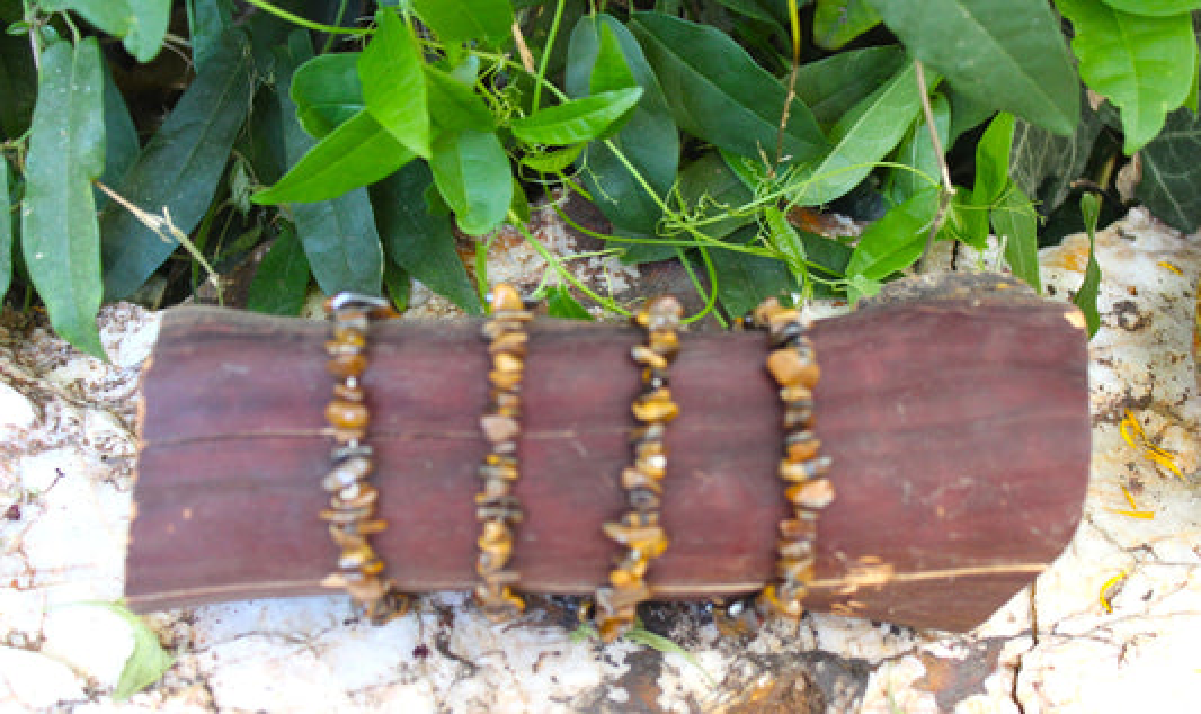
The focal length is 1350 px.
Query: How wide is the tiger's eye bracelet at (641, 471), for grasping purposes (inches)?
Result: 0.3 in
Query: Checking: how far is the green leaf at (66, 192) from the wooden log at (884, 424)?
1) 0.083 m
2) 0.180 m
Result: 2)
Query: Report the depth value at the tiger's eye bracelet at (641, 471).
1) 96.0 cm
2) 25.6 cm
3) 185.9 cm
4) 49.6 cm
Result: 2)
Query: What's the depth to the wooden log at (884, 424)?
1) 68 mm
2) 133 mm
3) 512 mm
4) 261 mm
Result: 4)
